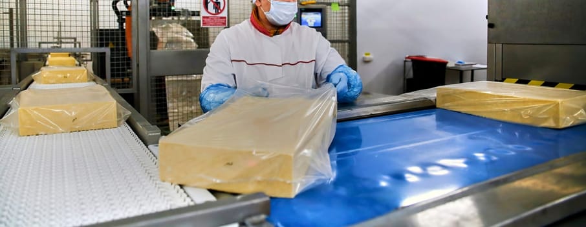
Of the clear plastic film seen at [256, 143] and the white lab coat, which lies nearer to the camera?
The clear plastic film.
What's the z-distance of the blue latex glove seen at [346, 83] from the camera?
About 2.80 m.
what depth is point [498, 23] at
About 3.32 m.
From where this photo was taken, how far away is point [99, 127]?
About 2.17 m.
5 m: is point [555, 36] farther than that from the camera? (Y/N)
N.
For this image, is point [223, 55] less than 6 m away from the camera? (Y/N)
Y.
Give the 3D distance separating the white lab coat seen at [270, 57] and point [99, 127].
About 0.97 m.
